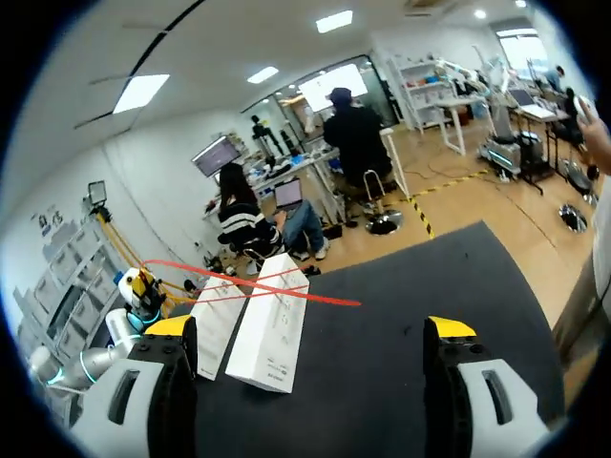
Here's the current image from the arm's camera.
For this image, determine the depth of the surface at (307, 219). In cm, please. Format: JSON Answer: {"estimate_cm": 159.4}
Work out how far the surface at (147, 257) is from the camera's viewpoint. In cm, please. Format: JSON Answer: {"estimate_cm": 190.3}
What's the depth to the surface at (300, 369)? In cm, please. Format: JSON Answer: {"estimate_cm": 31.4}
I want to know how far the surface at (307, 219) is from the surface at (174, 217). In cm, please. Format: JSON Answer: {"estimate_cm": 217.4}
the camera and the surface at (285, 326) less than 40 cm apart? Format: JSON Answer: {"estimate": true}
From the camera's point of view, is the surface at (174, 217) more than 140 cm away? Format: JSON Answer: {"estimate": true}
